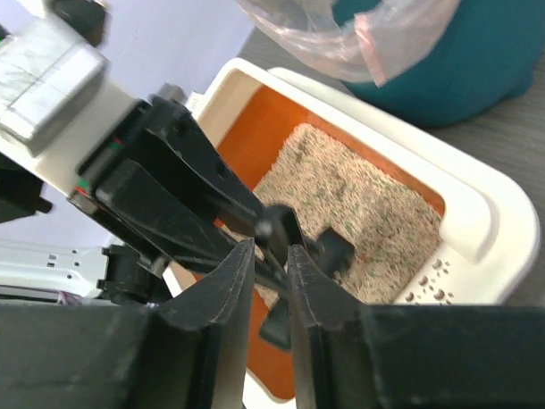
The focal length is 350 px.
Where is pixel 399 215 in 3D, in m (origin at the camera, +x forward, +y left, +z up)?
(0.382, -0.140, -0.012)

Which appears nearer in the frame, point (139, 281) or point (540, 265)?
point (540, 265)

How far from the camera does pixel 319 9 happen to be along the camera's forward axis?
0.699 feet

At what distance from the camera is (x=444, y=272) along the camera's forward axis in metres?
0.247

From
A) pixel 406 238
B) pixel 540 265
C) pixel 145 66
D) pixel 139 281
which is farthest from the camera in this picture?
pixel 145 66

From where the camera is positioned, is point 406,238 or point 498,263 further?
point 406,238

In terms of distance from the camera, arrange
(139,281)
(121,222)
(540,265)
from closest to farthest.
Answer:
(121,222), (540,265), (139,281)

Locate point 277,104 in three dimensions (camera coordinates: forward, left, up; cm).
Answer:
(46.9, -0.7, 13.3)

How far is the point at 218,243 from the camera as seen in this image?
18.4cm

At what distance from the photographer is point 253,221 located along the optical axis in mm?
197

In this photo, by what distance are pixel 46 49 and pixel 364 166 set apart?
0.364 meters

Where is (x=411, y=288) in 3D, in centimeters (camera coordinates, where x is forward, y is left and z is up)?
(26.4, -10.6, -6.4)

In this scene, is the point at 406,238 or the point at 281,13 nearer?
the point at 281,13

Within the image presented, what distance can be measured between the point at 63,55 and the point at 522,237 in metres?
0.265

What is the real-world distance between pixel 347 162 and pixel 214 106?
180mm

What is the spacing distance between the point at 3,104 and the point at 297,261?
0.109 m

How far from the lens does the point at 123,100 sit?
171mm

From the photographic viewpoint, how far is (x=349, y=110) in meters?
0.340

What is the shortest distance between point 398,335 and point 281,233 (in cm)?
14.0

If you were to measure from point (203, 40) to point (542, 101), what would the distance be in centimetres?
64.1

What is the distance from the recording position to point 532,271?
0.301 m

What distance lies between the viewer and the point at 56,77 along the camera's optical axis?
0.397 feet

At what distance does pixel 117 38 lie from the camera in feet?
2.173
